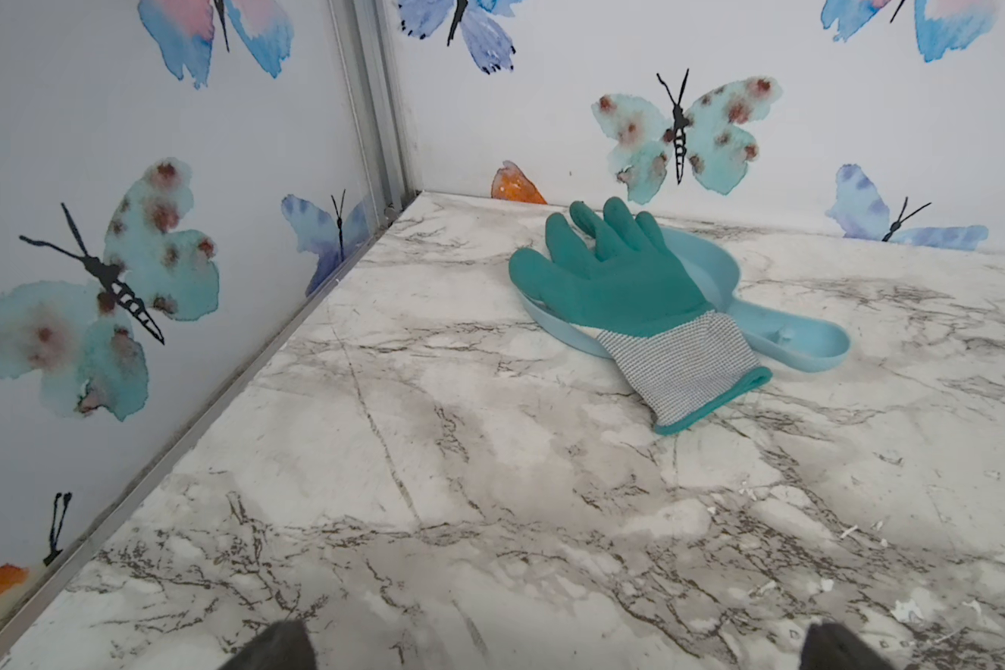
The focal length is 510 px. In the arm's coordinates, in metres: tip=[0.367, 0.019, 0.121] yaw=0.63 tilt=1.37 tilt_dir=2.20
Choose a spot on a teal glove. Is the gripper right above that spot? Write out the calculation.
Teal glove: at (612, 277)
Spot straight below the gripper: below the image
Error right in the image ≈ 0.042 m
Error up in the image ≈ 0.241 m
Image right, in the arm's axes = (cos(yaw), sin(yaw)) = (cos(0.63), sin(0.63)) = (0.808, 0.589)
Image up, in the arm's axes = (-sin(yaw), cos(yaw)) = (-0.589, 0.808)
Move = error right * image right + error up * image up = 0.042 * (0.808, 0.589) + 0.241 * (-0.589, 0.808) = (-0.108, 0.219) m
Target = tip + move = (0.367, 0.019) + (-0.108, 0.219) = (0.259, 0.238) m
Length of the move = sqrt((-0.108)^2 + 0.219^2) = 0.244 m
Lined up (within 0.02 m)? 0.244 >= 0.02, so no
